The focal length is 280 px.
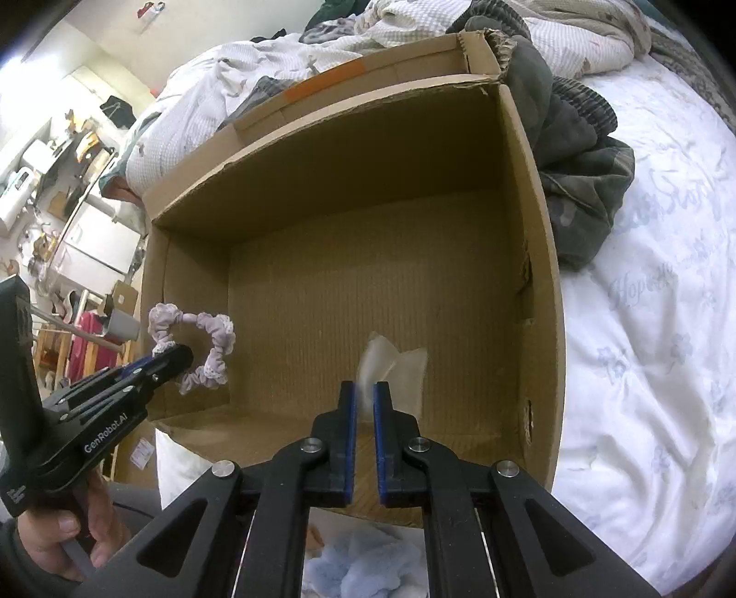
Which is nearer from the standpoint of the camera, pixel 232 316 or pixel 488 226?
pixel 488 226

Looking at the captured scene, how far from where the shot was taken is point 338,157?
0.14 meters

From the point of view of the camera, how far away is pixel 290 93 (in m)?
0.24

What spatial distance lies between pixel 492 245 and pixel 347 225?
4.52 inches

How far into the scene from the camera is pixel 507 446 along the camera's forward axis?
0.472 feet

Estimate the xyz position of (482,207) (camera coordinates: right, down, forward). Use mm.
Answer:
(82, -79, 177)

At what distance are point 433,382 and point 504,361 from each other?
0.05 metres

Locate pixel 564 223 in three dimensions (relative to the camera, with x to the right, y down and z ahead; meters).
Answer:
(0.129, -0.063, 0.144)

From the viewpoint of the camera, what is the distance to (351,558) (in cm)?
14.1

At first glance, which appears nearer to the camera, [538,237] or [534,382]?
[538,237]

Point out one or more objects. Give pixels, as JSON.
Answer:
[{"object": "white floral bedsheet", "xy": [644, 344]}]

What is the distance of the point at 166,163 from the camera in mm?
340

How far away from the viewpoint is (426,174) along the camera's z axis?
163mm

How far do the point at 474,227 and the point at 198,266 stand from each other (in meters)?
0.25

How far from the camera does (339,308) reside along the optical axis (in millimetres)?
220

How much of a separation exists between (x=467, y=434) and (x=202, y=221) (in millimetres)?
270

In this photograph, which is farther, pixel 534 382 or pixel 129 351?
pixel 129 351

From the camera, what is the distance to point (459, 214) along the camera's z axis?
0.18 metres
